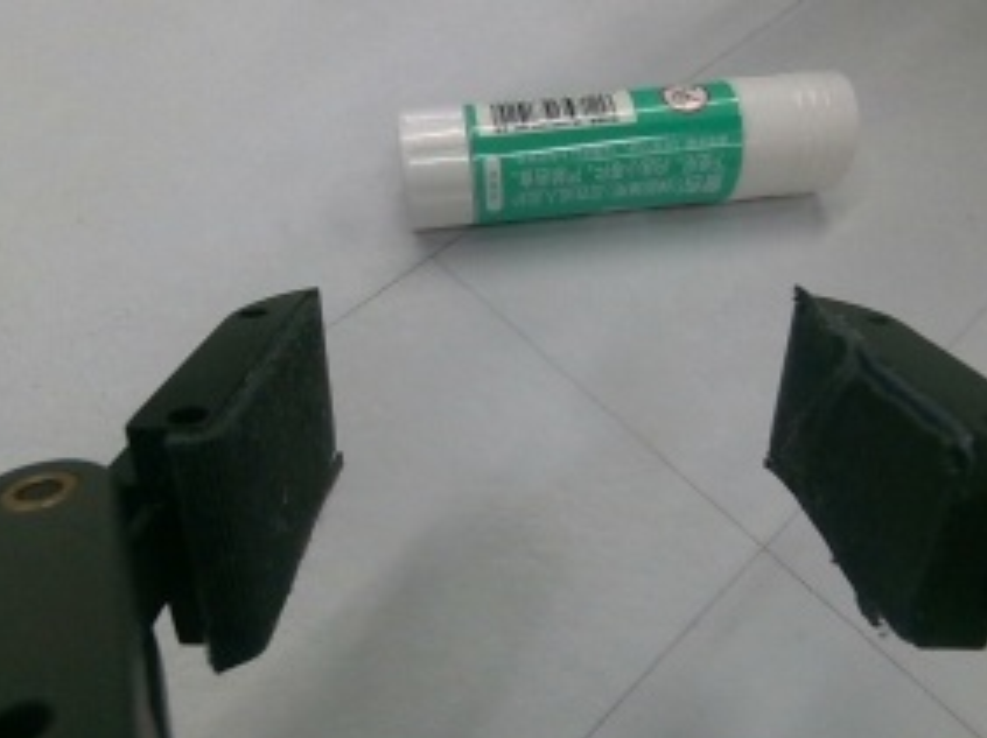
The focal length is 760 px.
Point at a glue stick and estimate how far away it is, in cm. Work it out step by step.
Position in the image: (733, 138)
Edges: (402, 172), (855, 127)
Apparent size = √((855 − 402)² + (172 − 127)²) = 455 px
Real size ≈ 9.5 cm
Depth = focal length × real size ÷ apparent size = 760 × 9.5 ÷ 455 = 15.9 cm
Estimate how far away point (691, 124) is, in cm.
15.5
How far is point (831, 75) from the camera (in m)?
0.160
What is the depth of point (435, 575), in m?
0.134
